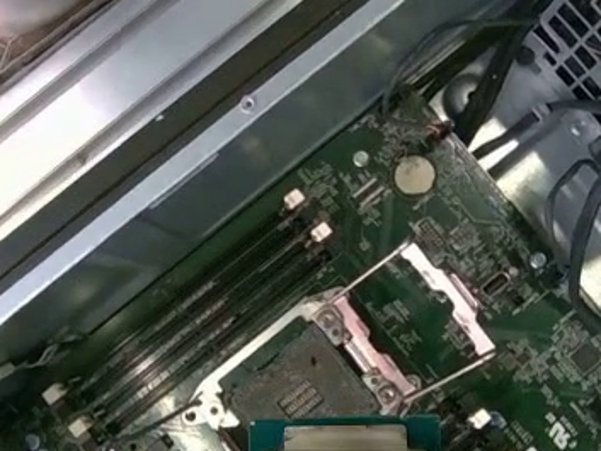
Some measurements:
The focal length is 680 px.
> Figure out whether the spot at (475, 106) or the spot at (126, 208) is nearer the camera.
spot at (126, 208)
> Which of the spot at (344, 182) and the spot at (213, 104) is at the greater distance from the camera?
spot at (344, 182)
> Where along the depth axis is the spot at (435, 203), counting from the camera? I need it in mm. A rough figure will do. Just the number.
337
